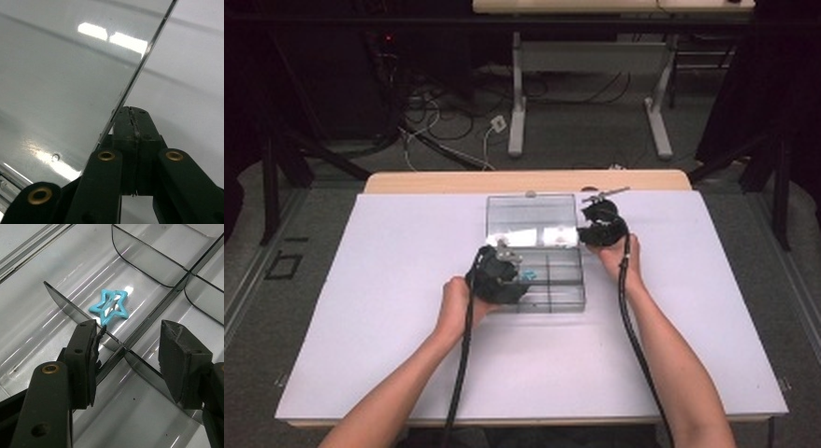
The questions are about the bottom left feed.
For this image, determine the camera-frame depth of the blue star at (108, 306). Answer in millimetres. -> The camera is 132 millimetres from the blue star at (108, 306).
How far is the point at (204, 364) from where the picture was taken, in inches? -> I'd estimate 2.4 inches.
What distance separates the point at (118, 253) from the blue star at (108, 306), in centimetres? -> About 4.6 centimetres apart.
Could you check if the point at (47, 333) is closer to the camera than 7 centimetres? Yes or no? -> no
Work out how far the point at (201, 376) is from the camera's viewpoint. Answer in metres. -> Maybe 0.063 metres.
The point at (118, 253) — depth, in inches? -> Looks like 5.9 inches.
